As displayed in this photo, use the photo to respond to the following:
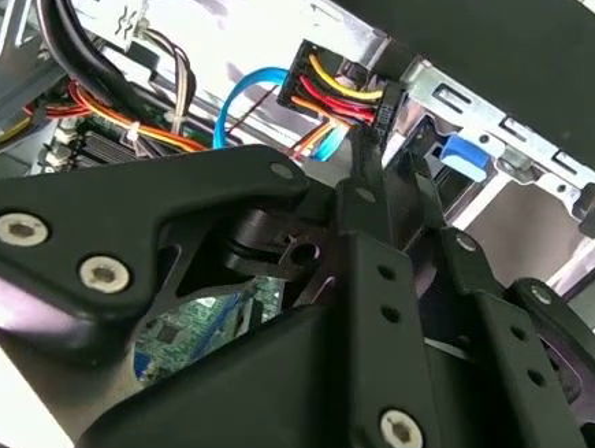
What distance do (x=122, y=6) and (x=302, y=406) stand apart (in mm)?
247

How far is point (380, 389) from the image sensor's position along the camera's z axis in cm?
6.9

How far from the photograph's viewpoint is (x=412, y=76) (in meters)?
0.158

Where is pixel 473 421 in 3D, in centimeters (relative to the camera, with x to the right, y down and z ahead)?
(2.7, 3.0, 8.1)

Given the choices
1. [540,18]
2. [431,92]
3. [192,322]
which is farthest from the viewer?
[192,322]

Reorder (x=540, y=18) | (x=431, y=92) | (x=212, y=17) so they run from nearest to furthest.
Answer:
(x=540, y=18) → (x=431, y=92) → (x=212, y=17)

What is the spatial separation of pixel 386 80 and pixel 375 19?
0.80 inches

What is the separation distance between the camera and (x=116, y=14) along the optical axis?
0.876 ft

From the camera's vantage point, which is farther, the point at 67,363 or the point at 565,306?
the point at 565,306

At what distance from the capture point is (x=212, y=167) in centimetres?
10.4

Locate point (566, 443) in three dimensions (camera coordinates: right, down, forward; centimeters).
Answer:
(3.7, 3.0, 7.3)

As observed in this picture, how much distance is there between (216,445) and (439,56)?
124 mm

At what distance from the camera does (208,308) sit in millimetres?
442

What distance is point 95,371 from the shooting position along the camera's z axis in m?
0.074

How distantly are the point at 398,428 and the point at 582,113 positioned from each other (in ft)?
0.418

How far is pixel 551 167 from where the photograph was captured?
0.171 metres

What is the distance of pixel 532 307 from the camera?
0.374 feet

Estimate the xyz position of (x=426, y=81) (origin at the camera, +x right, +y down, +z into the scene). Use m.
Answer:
(0.039, -0.043, 0.158)

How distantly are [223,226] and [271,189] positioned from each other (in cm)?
1.3

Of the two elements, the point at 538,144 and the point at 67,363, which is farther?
the point at 538,144

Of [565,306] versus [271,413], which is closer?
[271,413]

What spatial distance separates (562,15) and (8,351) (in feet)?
0.481

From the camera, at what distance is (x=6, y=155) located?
1.260 ft
